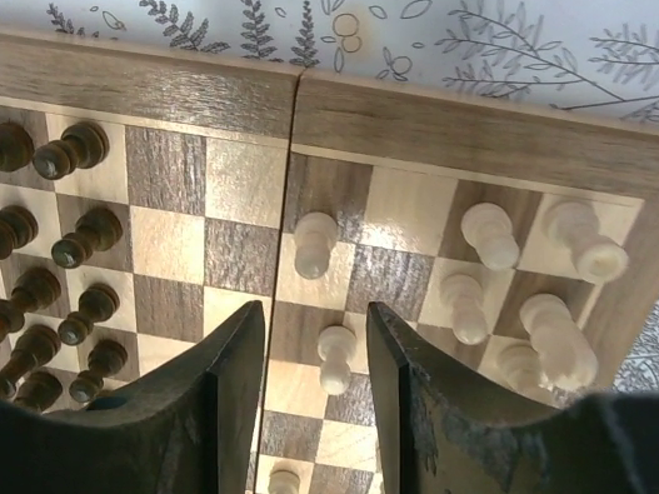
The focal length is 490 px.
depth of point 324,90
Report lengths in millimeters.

159

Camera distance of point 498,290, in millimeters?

187

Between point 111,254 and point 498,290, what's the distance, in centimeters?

15.2

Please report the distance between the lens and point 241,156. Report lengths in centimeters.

17.1

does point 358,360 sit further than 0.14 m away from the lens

Yes.

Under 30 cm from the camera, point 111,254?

Yes.

